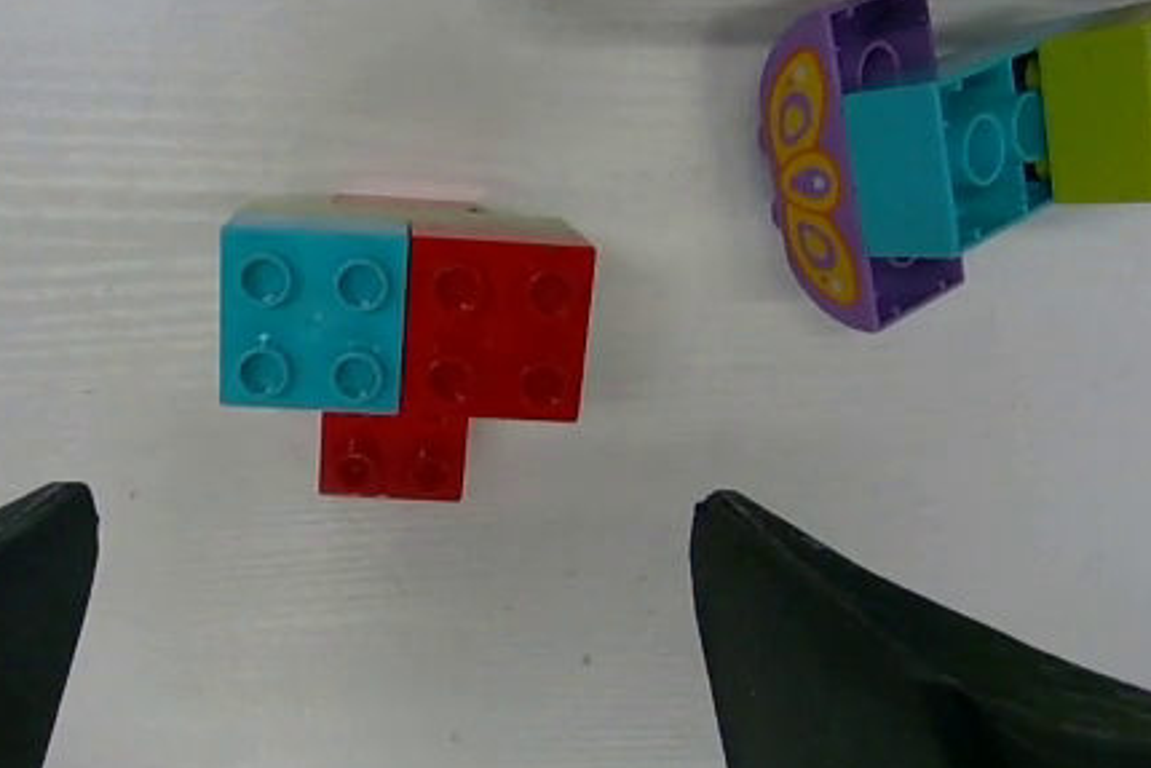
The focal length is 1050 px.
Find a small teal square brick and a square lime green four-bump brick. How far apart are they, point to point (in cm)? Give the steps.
Small teal square brick: at (311, 282), depth ≈ 17.6 cm
Square lime green four-bump brick: at (1138, 81), depth ≈ 18.0 cm
Gap across the image ≈ 14.8 cm
Depth gap = 18.0 - 17.6 = 0.4 cm
Total distance = √(gap across the image² + depth gap²) = √(14.8² + 0.4²) = 14.8 cm
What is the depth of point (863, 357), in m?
0.243
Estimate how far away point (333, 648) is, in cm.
26.0
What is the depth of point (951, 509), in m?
0.255
